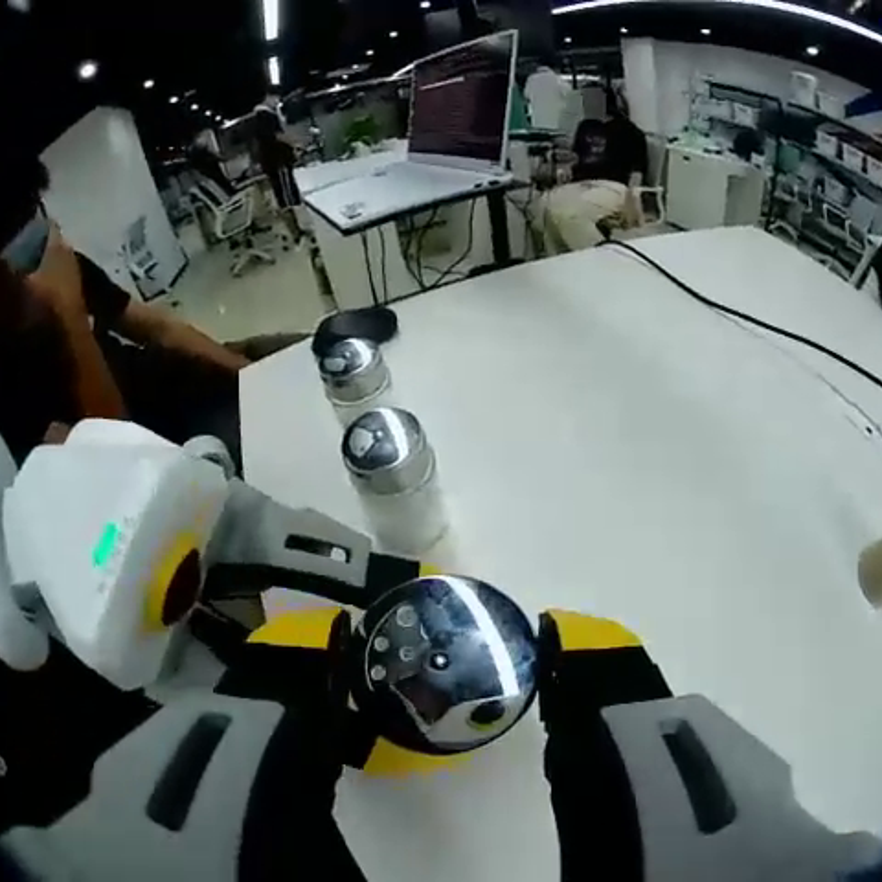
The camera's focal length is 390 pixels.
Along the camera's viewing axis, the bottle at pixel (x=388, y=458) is 18.8 centimeters out.
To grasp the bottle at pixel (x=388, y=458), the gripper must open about 4.3 centimeters.
